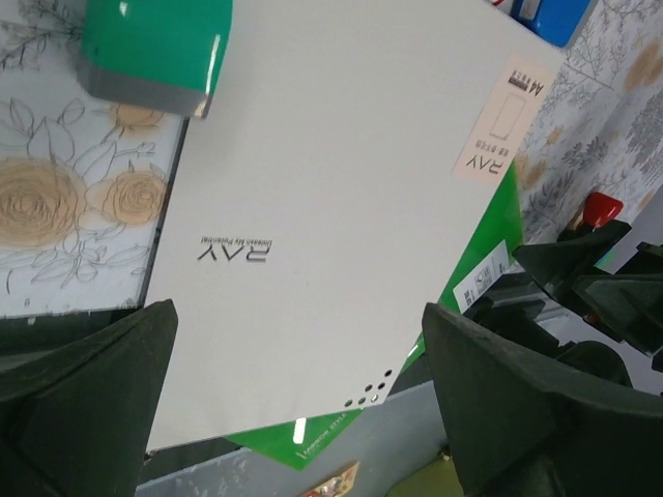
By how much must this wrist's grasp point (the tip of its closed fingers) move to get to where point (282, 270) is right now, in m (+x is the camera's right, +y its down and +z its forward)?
(-0.017, -0.007, 0.108)

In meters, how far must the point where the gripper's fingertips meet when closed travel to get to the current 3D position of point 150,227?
0.093

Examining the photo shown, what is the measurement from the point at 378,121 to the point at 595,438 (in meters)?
0.199

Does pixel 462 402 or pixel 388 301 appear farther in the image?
pixel 388 301

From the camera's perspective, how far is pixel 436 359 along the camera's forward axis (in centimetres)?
13.7

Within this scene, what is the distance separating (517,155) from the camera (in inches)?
14.94

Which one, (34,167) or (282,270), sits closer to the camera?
(34,167)

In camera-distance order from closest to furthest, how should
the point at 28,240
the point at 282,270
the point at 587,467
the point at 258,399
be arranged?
the point at 587,467 → the point at 28,240 → the point at 282,270 → the point at 258,399

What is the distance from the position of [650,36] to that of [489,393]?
446mm

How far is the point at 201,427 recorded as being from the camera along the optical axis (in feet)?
0.956

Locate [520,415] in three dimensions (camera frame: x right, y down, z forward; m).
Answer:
(0.035, 0.031, 0.085)

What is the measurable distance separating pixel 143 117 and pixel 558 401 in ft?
0.544

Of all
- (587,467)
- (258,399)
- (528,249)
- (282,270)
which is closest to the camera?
(587,467)

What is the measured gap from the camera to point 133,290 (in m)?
0.214

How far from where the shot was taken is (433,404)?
0.645m

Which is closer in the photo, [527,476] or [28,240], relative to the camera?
[527,476]

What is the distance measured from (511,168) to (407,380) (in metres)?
0.267

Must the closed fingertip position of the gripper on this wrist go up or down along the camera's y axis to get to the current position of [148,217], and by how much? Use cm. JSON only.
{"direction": "up", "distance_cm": 3.4}

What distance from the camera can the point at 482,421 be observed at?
0.338 feet

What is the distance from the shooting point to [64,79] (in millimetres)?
147

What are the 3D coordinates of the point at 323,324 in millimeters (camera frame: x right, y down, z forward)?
(-6, 52, 303)

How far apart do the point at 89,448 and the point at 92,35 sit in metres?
0.118

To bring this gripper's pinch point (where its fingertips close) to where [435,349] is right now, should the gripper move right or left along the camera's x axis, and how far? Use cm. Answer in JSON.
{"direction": "right", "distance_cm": 4.3}

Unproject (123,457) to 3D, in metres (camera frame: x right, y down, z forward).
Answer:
(-0.051, 0.051, 0.105)

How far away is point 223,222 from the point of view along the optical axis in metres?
0.217

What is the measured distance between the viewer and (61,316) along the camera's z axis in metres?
0.200

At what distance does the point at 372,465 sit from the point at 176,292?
527mm
